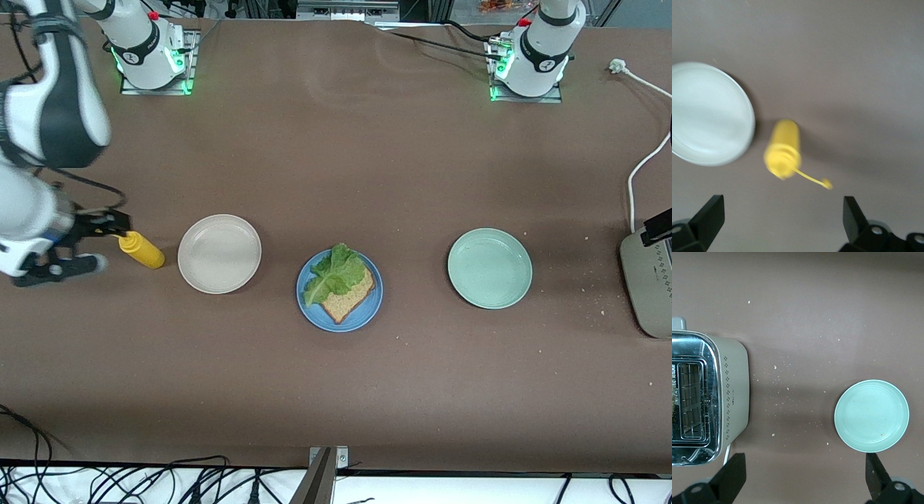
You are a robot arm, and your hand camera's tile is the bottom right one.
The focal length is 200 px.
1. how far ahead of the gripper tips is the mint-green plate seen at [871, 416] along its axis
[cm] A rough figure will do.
38cm
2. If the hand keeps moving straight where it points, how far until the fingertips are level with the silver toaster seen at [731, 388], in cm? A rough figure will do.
25cm
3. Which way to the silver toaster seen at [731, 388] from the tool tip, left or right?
left
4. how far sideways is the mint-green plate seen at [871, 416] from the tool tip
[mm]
151mm right
